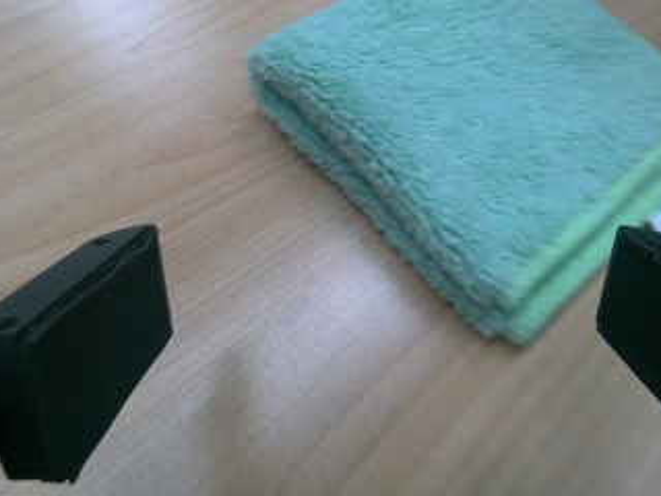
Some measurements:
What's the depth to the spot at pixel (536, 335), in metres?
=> 0.129 m.
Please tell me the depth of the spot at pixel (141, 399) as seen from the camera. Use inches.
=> 4.9 in.
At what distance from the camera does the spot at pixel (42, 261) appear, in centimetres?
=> 14.3 cm.
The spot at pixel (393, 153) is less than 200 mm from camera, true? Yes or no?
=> Yes.
